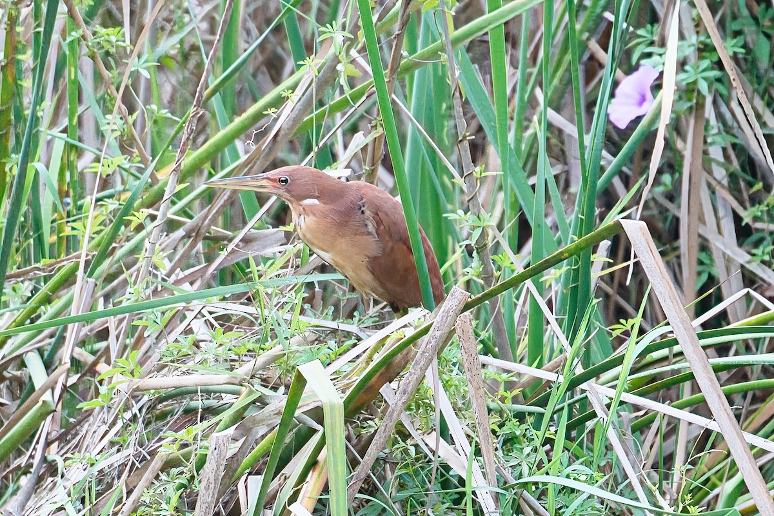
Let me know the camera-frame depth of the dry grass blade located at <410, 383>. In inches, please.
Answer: 35.4 in
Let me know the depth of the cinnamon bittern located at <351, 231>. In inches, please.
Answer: 44.5 in
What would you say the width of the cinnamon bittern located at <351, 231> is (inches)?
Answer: 3.2 in
